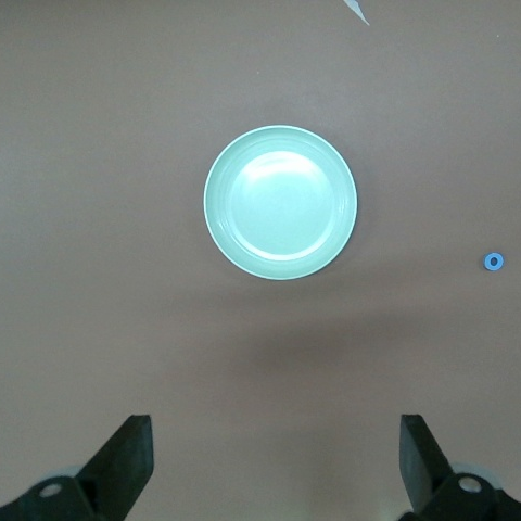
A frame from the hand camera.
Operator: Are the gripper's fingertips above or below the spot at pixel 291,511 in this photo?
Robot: In the photo, the gripper's fingertips are above the spot at pixel 291,511.
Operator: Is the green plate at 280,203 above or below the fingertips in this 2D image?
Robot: In the 2D image, the green plate at 280,203 is above the fingertips.
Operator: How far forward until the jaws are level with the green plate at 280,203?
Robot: 40.6 centimeters along the approach axis.
